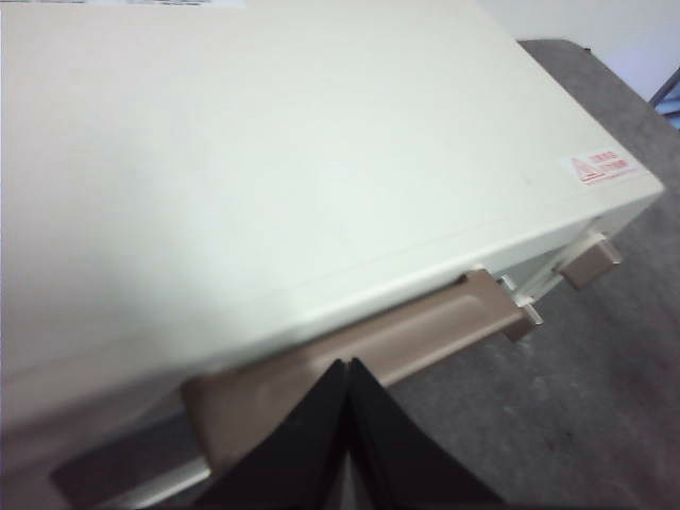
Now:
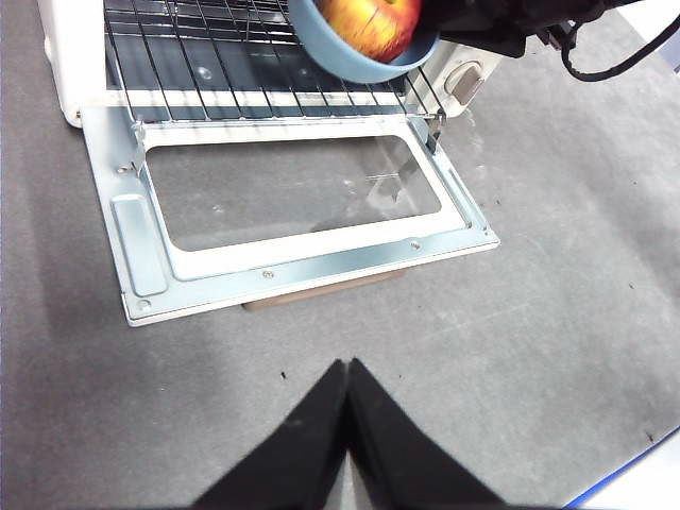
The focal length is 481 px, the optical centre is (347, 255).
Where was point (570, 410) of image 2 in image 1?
out of view
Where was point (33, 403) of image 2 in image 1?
out of view
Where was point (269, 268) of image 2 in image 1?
out of view
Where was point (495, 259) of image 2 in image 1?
out of view
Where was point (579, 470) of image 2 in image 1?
out of view
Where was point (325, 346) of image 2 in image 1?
out of view
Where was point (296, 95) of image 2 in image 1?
hidden
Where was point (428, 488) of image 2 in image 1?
on the gripper
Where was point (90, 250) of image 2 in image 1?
out of view
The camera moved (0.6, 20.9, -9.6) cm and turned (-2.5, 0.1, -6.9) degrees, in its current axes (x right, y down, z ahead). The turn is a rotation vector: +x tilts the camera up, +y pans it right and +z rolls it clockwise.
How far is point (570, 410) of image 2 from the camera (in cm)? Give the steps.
Same point in image 1: out of view, so can't triangulate
Estimated depth: about 40.0 cm
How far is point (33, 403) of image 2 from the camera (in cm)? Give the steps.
Same point in image 1: out of view, so can't triangulate
Estimated depth: about 26.5 cm
